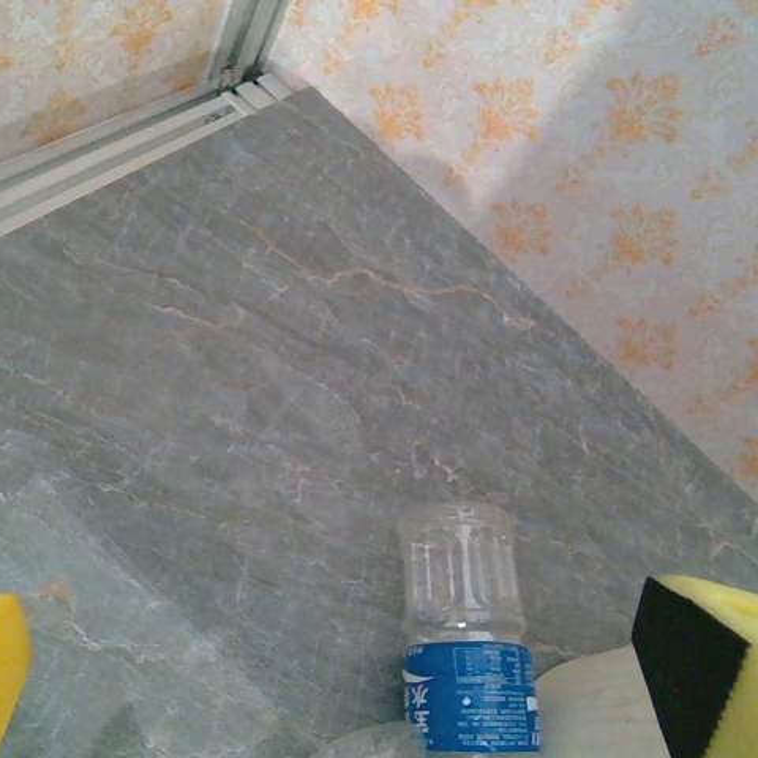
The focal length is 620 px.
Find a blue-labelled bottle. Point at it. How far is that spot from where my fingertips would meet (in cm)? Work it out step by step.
Where the fingertips would meet: pixel (328, 610), depth ≈ 9.4 cm
Blue-labelled bottle: pixel (463, 640), depth ≈ 29.6 cm
Ahead = object depth − fingertip depth = 29.6 − 9.4 = 20.2 cm
Right of the fingertips ≈ 6.7 cm
Down from the fingertips ≈ 9.0 cm
Straight-line distance = √(ahead² + right² + down²) = √(20.2² + 6.7² + 9.0²) = 23.1 cm
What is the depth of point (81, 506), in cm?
30.7
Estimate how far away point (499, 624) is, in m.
0.303
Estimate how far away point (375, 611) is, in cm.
34.6
